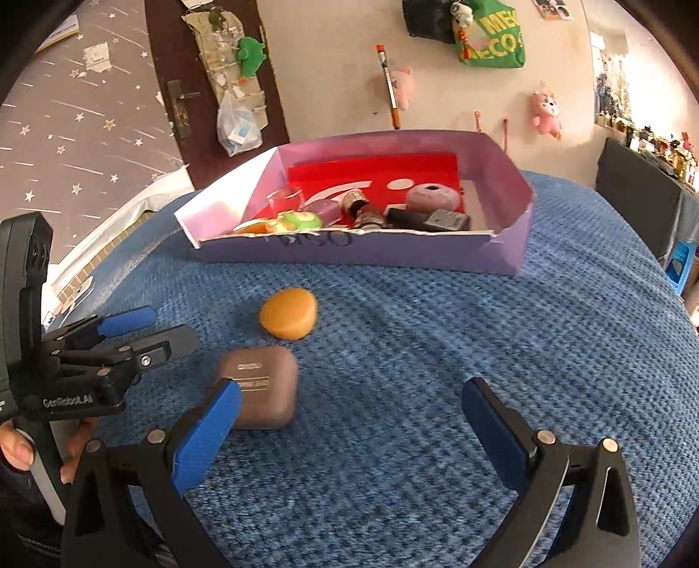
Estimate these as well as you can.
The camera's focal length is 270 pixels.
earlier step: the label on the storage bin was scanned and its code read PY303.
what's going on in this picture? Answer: a wide-angle view shows grippers over a blue textured surface with a brown square case, a small orange item and an open purple box full of odds and ends, with toys and bags hanging on the wall behind.
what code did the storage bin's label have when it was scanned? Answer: the bin's label read PY303.
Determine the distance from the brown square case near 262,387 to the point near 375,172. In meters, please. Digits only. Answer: 0.323
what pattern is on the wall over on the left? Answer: it has light stars and streaks, like shooting stars, on a greyish background.
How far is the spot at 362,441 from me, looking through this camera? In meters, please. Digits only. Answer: 0.116
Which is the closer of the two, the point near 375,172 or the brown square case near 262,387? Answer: brown square case
